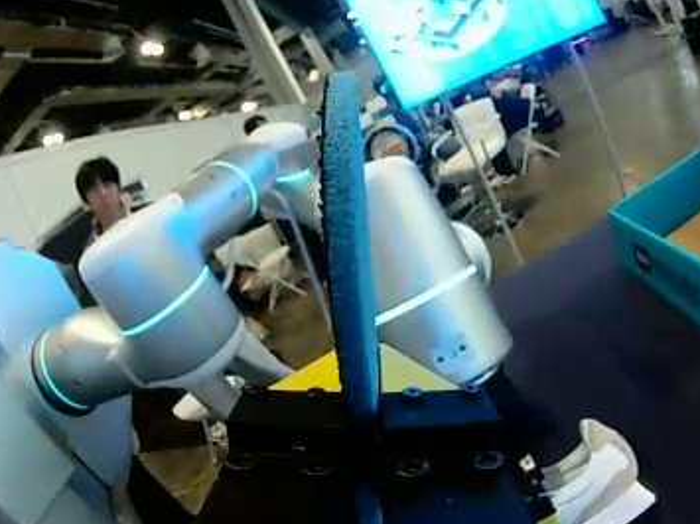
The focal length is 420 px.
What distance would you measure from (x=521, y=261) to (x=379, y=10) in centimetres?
173.7

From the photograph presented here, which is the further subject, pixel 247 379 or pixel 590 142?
pixel 590 142

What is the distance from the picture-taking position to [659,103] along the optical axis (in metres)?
3.051

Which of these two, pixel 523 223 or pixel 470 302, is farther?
pixel 523 223

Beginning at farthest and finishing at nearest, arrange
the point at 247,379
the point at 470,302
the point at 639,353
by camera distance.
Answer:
the point at 247,379
the point at 639,353
the point at 470,302

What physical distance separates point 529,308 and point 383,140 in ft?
8.656

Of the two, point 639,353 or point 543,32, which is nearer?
point 639,353

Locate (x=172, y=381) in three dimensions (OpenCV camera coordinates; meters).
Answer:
(-0.189, 0.134, 0.407)

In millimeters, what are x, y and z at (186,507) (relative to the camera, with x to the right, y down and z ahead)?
(-895, 1392, 1882)

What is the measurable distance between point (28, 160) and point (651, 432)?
157.69 inches

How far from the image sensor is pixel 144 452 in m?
2.645

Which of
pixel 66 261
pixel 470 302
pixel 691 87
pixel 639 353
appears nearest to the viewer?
pixel 470 302

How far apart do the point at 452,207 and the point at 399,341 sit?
3436 millimetres

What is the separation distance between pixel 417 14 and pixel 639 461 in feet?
5.824

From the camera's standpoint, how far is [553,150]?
372.1cm

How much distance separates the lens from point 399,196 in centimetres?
31.2

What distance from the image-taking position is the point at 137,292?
370mm

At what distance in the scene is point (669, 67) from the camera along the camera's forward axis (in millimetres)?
3609

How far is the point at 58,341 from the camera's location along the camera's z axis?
1.357 feet

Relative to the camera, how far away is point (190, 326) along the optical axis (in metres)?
0.397

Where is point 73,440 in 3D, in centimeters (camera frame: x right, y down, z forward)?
(-36.9, 25.8, 43.5)

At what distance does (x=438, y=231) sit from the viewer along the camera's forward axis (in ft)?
1.029

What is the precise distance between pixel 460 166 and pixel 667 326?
97.93 inches
